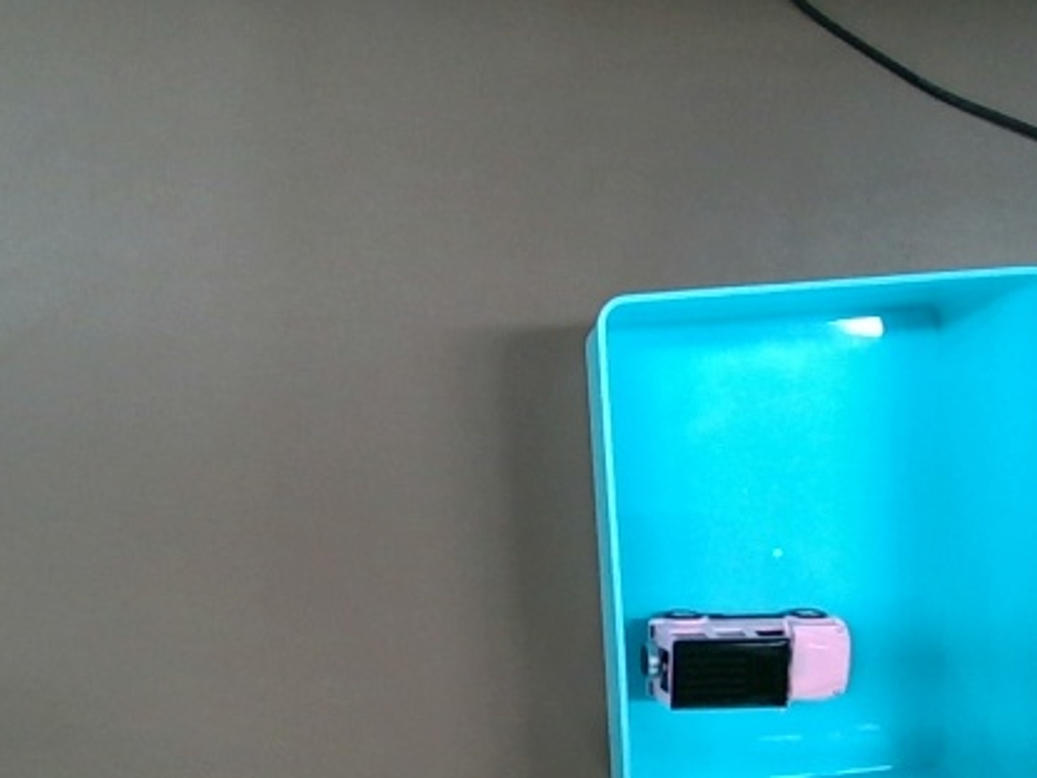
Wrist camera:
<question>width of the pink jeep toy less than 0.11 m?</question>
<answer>Yes</answer>
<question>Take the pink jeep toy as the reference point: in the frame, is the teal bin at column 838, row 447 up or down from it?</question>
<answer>up</answer>
